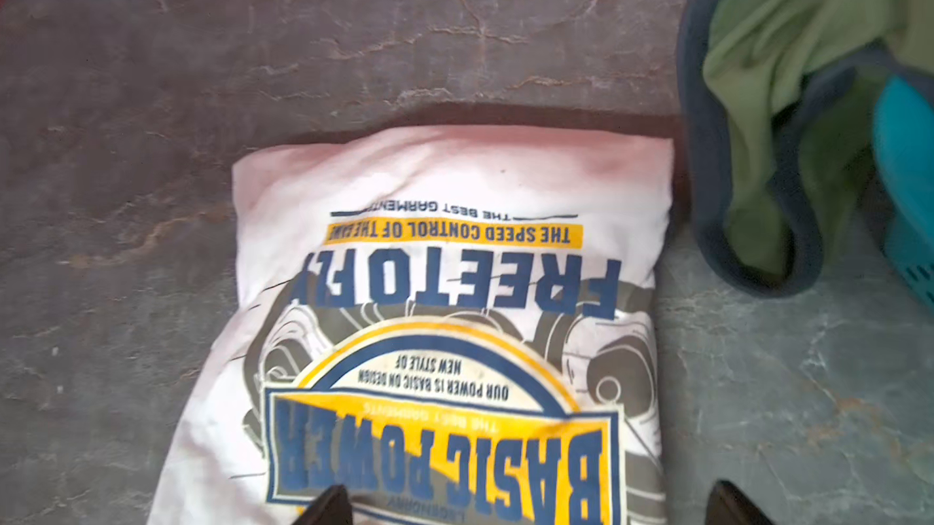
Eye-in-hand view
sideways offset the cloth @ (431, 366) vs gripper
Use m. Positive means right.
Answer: -0.041
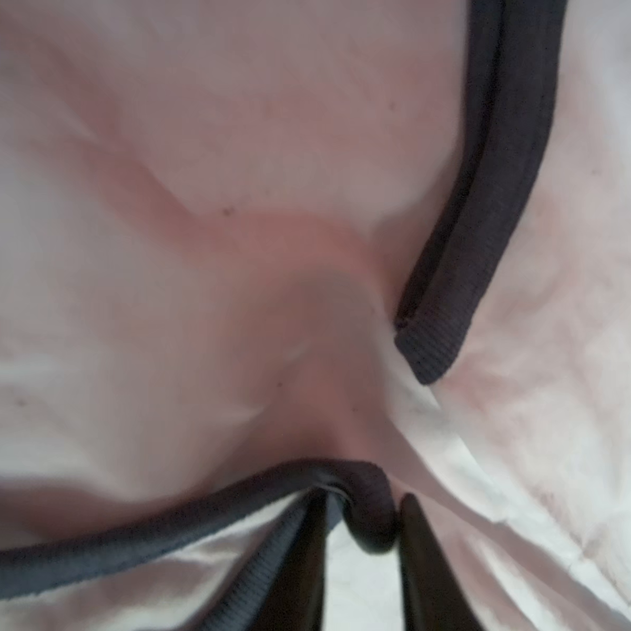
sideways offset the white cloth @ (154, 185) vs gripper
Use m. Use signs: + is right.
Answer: -0.045
